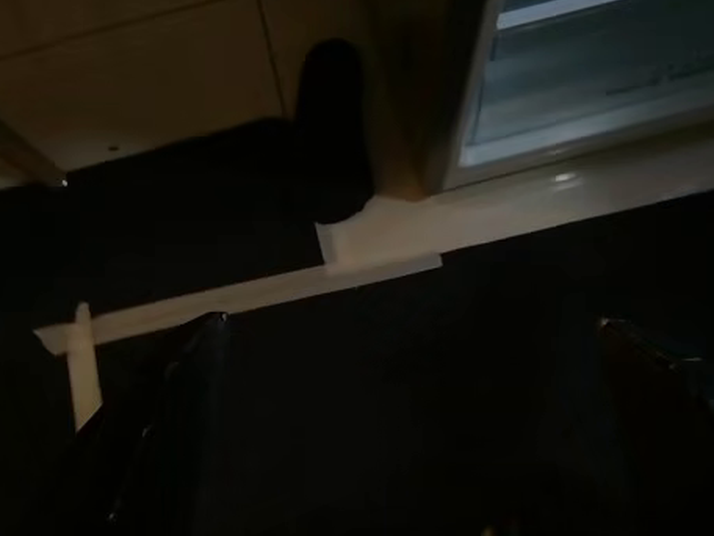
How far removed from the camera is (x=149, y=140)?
2.325 ft

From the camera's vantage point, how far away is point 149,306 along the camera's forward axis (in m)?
0.670

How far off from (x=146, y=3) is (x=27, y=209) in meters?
0.275

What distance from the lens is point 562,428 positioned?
2.060ft

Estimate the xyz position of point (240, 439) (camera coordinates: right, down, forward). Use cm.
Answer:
(-11.6, 17.2, 63.9)

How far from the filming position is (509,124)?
0.597m

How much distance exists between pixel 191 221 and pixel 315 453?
10.88 inches

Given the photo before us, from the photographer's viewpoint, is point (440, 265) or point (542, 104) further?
point (440, 265)

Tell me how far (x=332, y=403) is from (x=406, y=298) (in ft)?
0.427

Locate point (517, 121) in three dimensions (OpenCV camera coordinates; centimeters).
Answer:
(15.1, -13.7, 59.3)

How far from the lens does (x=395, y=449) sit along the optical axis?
24.84 inches

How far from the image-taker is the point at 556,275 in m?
0.657

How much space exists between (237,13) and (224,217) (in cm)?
24.4

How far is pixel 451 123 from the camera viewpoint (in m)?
0.508

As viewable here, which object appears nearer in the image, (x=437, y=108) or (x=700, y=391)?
(x=700, y=391)

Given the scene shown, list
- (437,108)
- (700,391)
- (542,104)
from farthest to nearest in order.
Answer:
(542,104) > (437,108) > (700,391)

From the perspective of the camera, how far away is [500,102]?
1.801 feet

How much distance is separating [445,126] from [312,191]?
20.6 cm

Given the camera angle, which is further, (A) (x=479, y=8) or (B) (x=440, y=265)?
(B) (x=440, y=265)

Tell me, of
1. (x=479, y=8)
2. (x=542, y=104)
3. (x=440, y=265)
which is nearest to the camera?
(x=479, y=8)

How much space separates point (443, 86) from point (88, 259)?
439 mm

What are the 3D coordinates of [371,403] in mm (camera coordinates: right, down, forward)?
(15, 136, 640)

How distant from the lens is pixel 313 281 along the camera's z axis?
667mm
